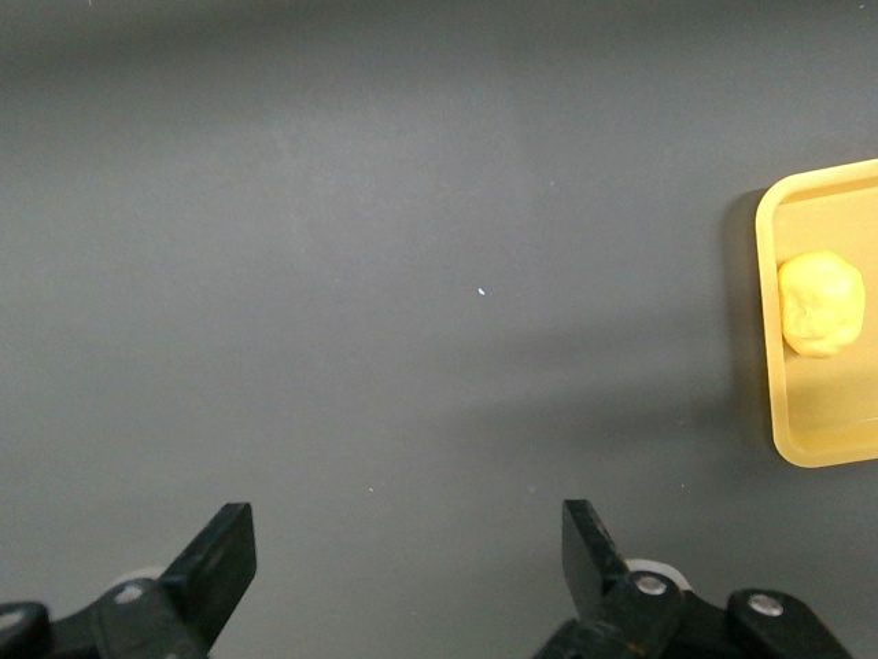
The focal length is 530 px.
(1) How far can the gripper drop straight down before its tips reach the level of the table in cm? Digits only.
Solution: 34.3
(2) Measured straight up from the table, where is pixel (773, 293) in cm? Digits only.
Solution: 2.9
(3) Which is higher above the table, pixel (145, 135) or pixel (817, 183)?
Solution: pixel (817, 183)
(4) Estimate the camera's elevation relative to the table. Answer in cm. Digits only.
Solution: 49.4
